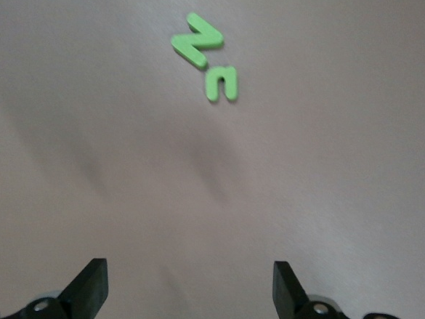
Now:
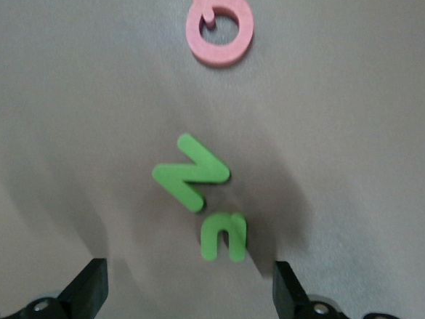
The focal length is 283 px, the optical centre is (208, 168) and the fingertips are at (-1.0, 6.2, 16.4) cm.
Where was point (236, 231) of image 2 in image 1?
[230, 77]
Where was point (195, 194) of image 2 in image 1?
[200, 53]
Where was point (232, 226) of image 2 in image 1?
[227, 73]
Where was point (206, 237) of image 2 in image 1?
[209, 82]
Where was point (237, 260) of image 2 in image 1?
[232, 97]
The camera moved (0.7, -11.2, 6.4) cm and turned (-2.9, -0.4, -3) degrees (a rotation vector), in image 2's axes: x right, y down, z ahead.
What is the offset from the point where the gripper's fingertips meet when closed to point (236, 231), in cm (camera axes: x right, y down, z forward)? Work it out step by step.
Match in image 1: (230, 77)
Lens distortion: small
Without the rotation = (230, 77) rotated by (2.9, 0.4, 3) degrees = (238, 62)
Parallax in y = 62 − 231 = -169 px
Pixels from centre = 62 − 168 = -106 px
Depth = (focal length × move down − pixels from centre × move ahead) / parallax = (283 × (-11.2) − (-106) × 6.4) / (-169) = (-3169.6 − (-678.4)) / (-169) = -2491.2 / (-169) = 14.7 cm
Right of the camera = (x − centre x) × depth / focal length = (236 − 208) × 14.7 / 283 = 1.5 cm
Down from the camera = (y − centre y) × depth / focal length = (231 − 168) × 14.7 / 283 = 3.3 cm
From the fingertips = (right, down, depth) − fingertips = (1.5, 3.3, 14.7) − (-1.0, 6.2, 16.4) = (2.5, -2.9, -1.7) cm
Would closing now pinch that exact spot? no
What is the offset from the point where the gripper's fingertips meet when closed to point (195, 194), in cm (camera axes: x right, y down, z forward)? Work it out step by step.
Match in image 1: (200, 53)
Lens distortion: small
Without the rotation = (200, 53) rotated by (2.9, 0.4, 3) degrees = (208, 36)
Parallax in y = 36 − 194 = -158 px
Pixels from centre = 36 − 168 = -132 px
Depth = (focal length × move down − pixels from centre × move ahead) / parallax = (283 × (-11.2) − (-132) × 6.4) / (-158) = (-3169.6 − (-844.8)) / (-158) = -2324.8 / (-158) = 14.7 cm
Right of the camera = (x − centre x) × depth / focal length = (195 − 208) × 14.7 / 283 = -0.7 cm
Down from the camera = (y − centre y) × depth / focal length = (194 − 168) × 14.7 / 283 = 1.4 cm
From the fingertips = (right, down, depth) − fingertips = (-0.7, 1.4, 14.7) − (-1.0, 6.2, 16.4) = (0.3, -4.8, -1.7) cm
Would closing now pinch that exact spot? no
